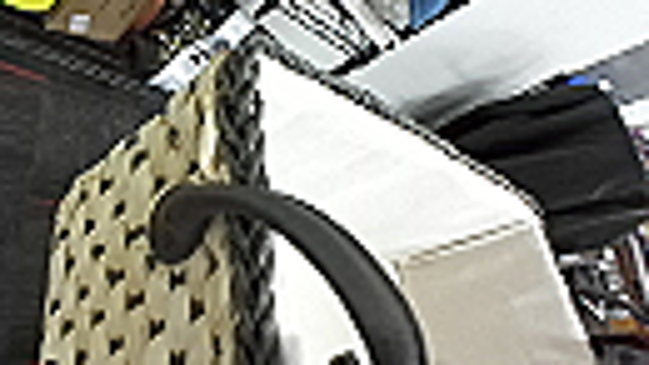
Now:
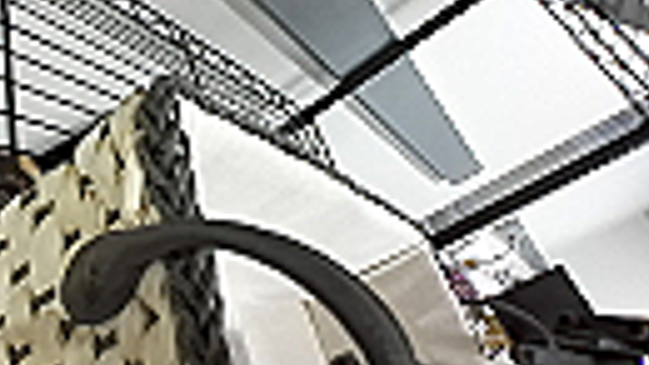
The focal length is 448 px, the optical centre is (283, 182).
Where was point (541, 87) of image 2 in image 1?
out of view
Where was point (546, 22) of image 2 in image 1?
out of view
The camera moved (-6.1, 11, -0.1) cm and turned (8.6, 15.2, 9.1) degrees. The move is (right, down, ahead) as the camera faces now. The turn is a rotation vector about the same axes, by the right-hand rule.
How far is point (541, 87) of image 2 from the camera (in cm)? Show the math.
In image 1: out of view, so can't triangulate
Depth by eye ≈ 118.6 cm
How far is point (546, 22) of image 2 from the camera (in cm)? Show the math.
In image 1: out of view, so can't triangulate
Depth by eye ≈ 94.5 cm
